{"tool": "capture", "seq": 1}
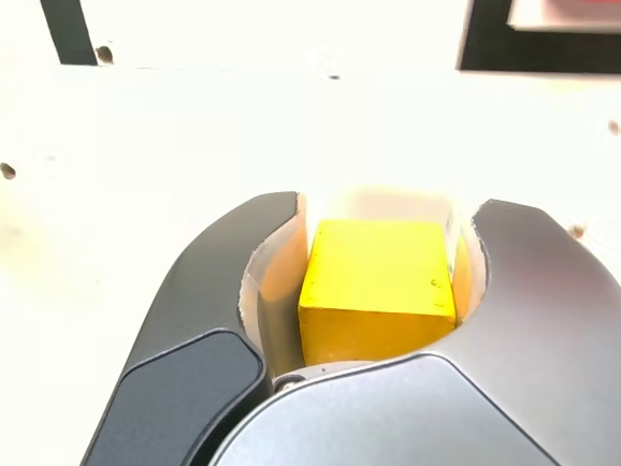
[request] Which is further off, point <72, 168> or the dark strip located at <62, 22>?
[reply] Point <72, 168>
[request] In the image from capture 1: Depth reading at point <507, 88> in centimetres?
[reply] Approx. 18.5 cm
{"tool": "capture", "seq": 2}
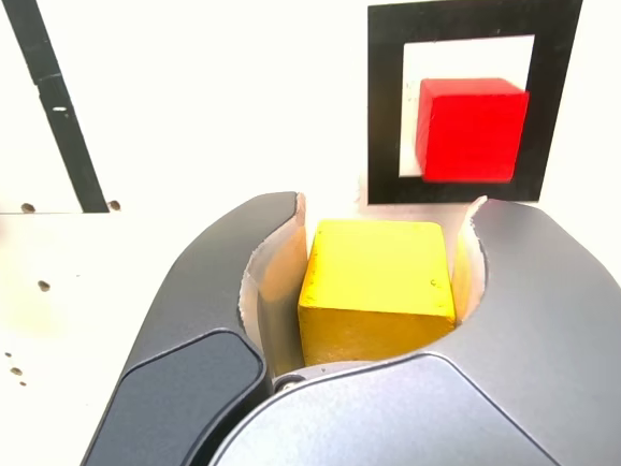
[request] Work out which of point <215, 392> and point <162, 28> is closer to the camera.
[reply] Point <215, 392>
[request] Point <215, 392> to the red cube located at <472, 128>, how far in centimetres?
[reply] Approx. 16.5 cm
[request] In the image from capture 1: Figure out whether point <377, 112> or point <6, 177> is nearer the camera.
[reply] Point <377, 112>
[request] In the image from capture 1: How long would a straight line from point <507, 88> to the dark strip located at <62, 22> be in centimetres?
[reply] Approx. 20.6 cm
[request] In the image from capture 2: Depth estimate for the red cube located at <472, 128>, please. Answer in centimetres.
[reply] Approx. 18.6 cm
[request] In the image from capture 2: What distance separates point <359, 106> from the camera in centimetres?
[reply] Approx. 22.6 cm
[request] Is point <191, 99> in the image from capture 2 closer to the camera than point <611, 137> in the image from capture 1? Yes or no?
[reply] No
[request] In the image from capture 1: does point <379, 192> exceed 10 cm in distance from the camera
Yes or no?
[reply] Yes
